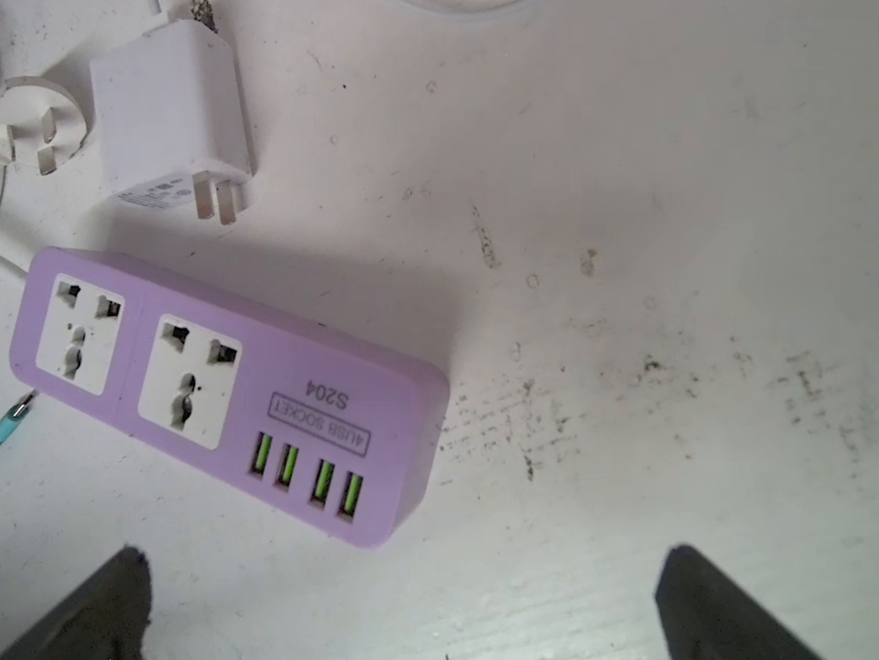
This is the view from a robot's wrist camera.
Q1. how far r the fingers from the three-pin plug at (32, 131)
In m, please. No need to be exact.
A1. Something like 0.22 meters.

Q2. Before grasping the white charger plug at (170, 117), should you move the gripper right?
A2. no

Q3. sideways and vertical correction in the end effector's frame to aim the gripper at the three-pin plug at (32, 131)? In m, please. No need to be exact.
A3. The in-plane displacement from the gripper axis to the three-pin plug at (32, 131) amounts to 0.15 meters to the left and 0.04 meters up.

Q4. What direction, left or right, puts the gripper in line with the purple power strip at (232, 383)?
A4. Left, I think.

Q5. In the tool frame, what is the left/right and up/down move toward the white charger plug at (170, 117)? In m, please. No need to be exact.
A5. You'd move 0.08 meters to the left and 0.05 meters up.

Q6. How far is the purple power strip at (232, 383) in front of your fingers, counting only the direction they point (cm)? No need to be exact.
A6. Roughly 7 centimeters ahead of the tips.

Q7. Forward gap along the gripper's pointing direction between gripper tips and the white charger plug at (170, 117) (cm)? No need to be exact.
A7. Roughly 12 centimeters ahead of the tips.

